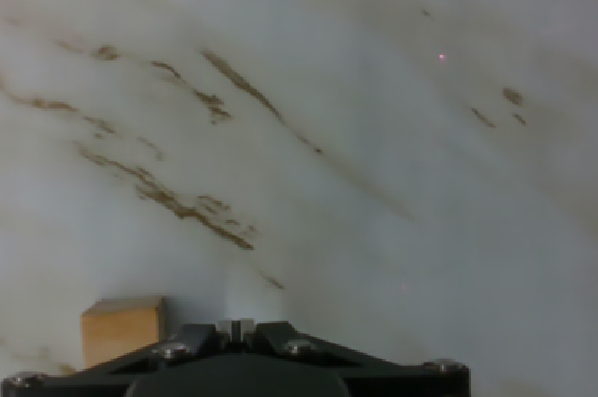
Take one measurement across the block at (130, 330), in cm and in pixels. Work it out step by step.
Actual size ~ 3.1 cm
Endpoints: (82, 335), (163, 327)
Apparent size = sqrt((163 - 82)**2 + (335 - 327)**2) = 81 px
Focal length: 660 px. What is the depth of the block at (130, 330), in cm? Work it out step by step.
Depth = focal length * actual size / apparent size = 660 * 3.1 / 81 = 25.3 cm
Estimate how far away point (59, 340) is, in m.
0.282
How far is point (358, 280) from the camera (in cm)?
28.6
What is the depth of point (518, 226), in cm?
28.9
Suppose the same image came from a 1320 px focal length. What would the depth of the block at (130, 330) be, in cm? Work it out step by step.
Depth = focal length * actual size / apparent size = 1320 * 3.1 / 81 = 50.5 cm
